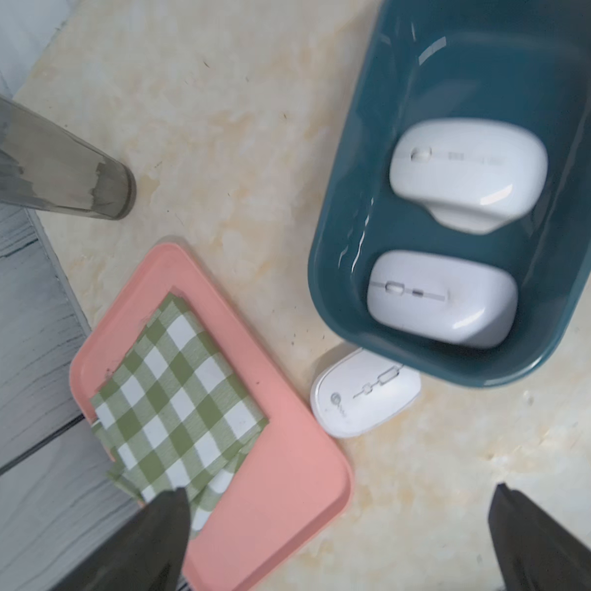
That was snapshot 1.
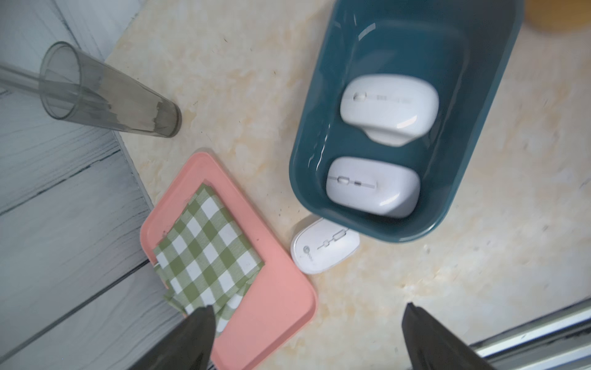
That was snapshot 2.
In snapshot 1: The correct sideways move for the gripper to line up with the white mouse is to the right.
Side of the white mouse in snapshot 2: right.
